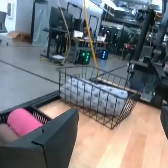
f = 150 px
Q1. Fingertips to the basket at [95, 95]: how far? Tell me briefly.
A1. 42 centimetres.

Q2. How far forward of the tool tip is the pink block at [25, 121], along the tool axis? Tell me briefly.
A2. 16 centimetres ahead.

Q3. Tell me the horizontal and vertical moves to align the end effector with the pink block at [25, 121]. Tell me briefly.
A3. Translate 17 centimetres left and 12 centimetres down.

